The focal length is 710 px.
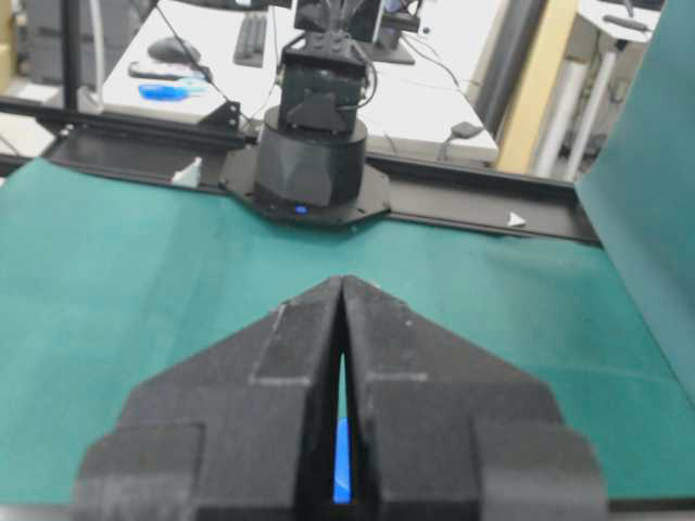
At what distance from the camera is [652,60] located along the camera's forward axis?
2.392 feet

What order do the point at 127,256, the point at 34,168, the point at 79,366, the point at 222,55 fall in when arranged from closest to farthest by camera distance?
the point at 79,366 → the point at 127,256 → the point at 34,168 → the point at 222,55

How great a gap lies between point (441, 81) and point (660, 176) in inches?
31.82

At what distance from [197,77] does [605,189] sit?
0.697m

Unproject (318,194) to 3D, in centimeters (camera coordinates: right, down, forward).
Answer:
(-2.6, -8.2, 76.4)

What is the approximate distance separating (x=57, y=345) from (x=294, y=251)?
0.866ft

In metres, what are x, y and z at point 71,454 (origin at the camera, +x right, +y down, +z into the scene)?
(-0.176, 0.119, 0.456)

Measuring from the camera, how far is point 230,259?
69.4 centimetres

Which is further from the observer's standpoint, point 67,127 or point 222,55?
point 222,55

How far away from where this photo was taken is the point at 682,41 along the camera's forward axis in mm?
670

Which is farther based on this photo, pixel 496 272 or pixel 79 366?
pixel 496 272

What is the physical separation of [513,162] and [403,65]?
1.044 feet

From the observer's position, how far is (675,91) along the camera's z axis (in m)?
0.679

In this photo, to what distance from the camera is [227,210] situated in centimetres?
78.4

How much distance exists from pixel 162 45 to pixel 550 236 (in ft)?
2.590

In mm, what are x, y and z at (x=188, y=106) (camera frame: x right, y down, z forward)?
(-233, -248, 1066)

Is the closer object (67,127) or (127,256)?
(127,256)

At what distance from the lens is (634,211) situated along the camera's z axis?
2.505 ft

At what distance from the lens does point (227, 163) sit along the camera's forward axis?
0.845 meters

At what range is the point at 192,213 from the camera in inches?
30.06

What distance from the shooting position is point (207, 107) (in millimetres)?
1076

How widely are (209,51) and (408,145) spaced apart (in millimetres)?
474

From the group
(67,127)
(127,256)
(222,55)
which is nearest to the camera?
(127,256)
